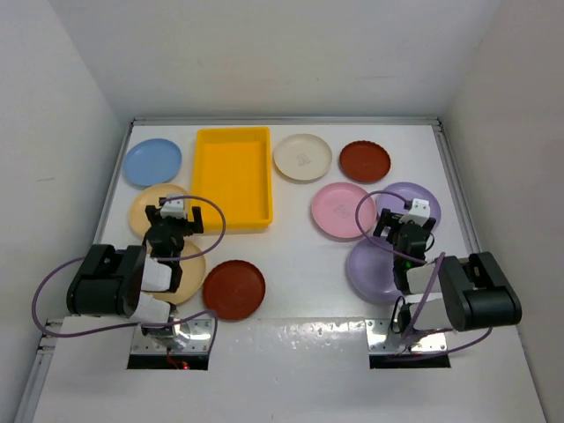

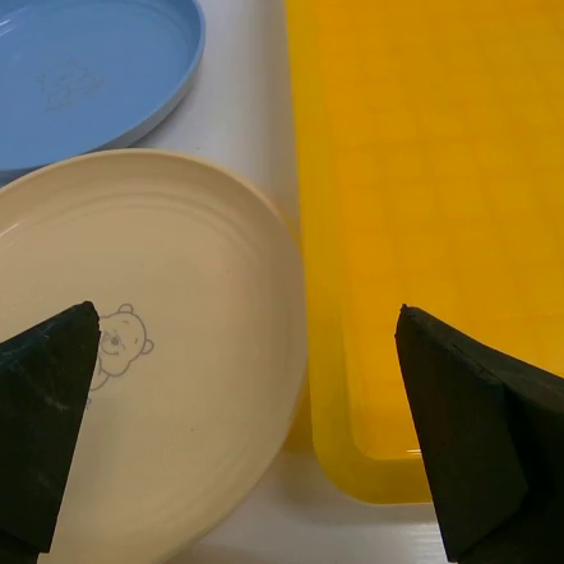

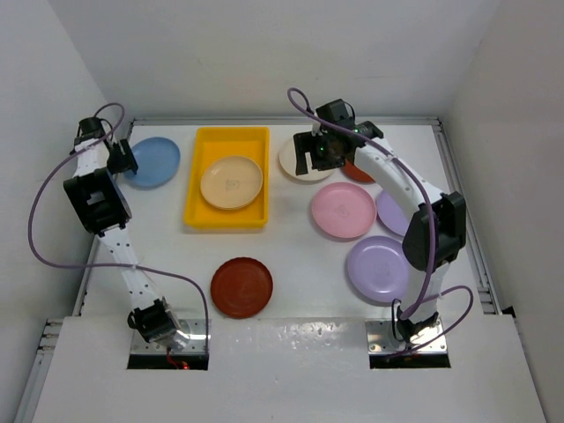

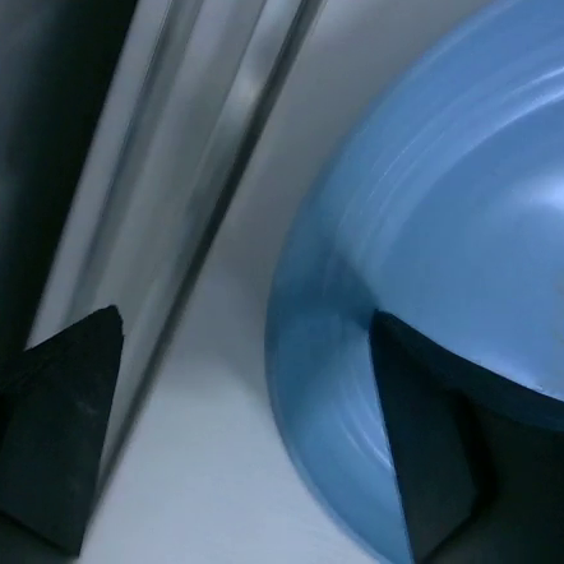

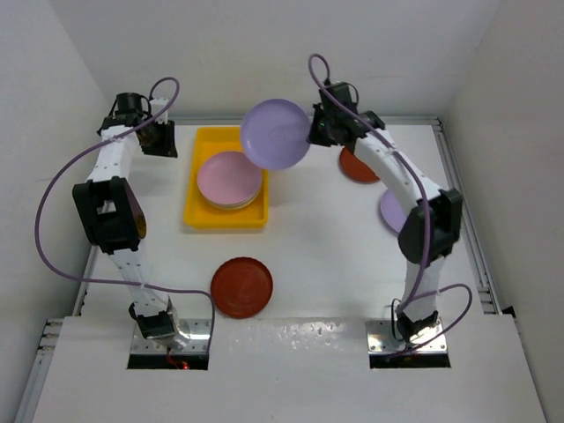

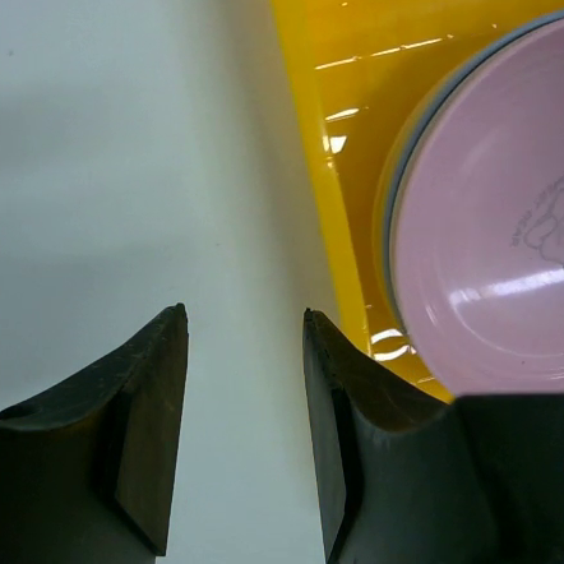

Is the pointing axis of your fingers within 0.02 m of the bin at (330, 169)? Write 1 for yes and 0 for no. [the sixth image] 0
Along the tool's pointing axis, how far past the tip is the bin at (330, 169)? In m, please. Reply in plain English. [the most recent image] 0.086 m more.
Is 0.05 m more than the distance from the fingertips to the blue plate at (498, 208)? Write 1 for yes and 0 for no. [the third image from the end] 0
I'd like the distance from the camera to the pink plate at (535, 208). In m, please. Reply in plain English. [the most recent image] 0.230 m, roughly.
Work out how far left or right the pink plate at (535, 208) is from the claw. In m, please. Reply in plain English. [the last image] 0.129 m right to line up with the pink plate at (535, 208).
